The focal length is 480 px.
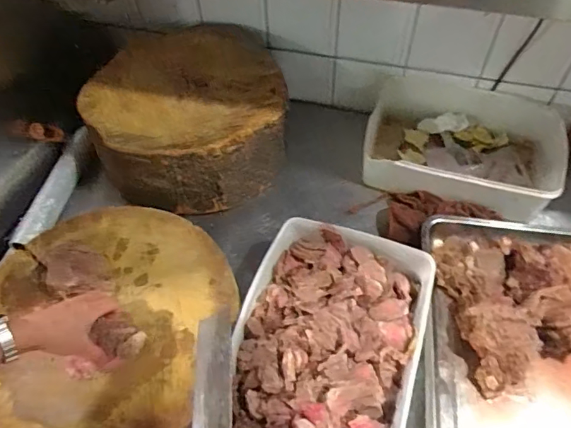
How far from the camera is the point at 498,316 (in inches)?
29.11

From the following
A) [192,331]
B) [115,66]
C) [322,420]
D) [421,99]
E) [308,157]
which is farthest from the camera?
[308,157]

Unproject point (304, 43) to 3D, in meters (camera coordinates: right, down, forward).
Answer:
(0.040, -0.361, 1.013)

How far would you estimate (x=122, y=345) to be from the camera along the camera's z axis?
668mm

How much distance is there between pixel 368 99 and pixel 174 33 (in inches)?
17.80

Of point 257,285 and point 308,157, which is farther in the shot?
point 308,157

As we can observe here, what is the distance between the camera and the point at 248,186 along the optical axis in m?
0.942

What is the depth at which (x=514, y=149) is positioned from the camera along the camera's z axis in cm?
99.3

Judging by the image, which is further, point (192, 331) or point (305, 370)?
point (192, 331)

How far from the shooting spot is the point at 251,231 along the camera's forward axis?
945mm

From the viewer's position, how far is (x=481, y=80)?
38.56 inches

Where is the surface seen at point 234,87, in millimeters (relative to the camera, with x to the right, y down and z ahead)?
(-96, -238, 898)

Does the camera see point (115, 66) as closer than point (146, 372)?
No

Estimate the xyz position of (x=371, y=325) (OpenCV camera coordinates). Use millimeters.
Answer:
(125, 163, 709)

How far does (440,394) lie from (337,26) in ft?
2.300

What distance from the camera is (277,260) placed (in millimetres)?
811

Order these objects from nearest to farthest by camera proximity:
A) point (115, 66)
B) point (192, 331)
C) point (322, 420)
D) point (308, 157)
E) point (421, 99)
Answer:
point (322, 420) < point (192, 331) < point (115, 66) < point (421, 99) < point (308, 157)

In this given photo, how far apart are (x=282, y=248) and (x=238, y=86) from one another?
32.2cm

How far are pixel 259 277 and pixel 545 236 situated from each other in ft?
1.701

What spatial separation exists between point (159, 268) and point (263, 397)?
0.860 feet

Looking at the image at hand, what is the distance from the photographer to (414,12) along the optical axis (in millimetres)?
890

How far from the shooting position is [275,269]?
797 mm

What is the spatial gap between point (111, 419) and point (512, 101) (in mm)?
931
